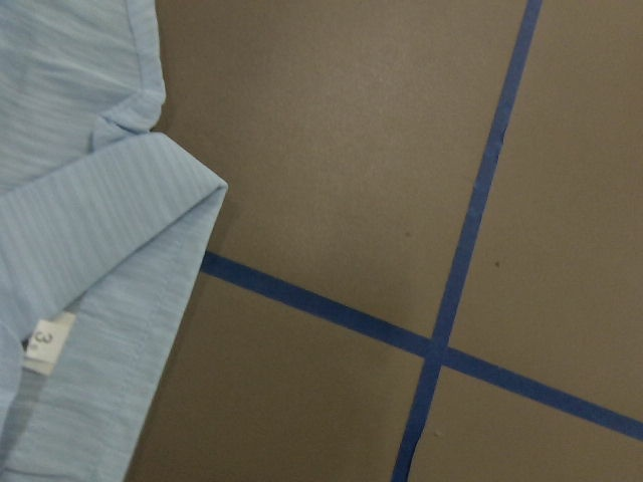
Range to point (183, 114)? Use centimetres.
21.9 centimetres
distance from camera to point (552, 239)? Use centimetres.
26.6 centimetres
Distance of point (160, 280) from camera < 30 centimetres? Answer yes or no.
yes
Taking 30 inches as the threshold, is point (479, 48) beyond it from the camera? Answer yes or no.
no
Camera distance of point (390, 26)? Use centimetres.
25.8 centimetres
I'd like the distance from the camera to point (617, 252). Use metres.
0.278 metres
